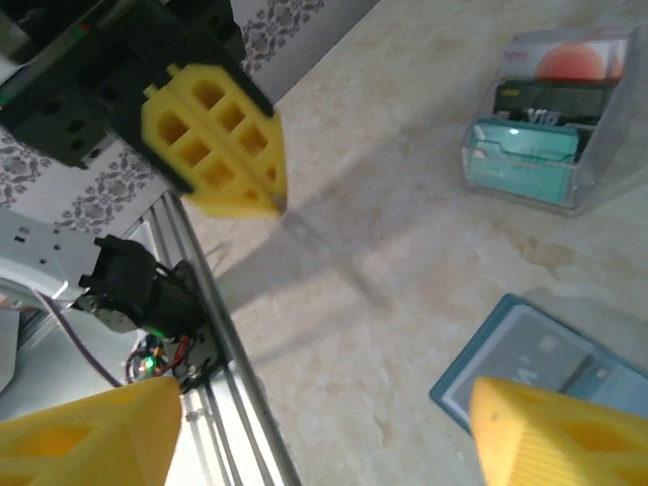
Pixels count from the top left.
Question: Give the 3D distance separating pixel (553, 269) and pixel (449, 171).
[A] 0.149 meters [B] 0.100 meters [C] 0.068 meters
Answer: [A] 0.149 meters

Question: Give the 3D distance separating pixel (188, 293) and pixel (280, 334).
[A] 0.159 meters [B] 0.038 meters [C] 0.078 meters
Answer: [A] 0.159 meters

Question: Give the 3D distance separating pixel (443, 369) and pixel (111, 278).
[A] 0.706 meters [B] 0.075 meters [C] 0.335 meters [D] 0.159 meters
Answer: [C] 0.335 meters

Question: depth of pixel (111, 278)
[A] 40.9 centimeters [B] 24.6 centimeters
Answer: [A] 40.9 centimeters

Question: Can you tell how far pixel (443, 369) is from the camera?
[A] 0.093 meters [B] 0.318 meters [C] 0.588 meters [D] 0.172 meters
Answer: [B] 0.318 meters

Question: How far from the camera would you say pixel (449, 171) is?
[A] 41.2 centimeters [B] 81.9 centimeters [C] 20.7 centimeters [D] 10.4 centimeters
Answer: [A] 41.2 centimeters

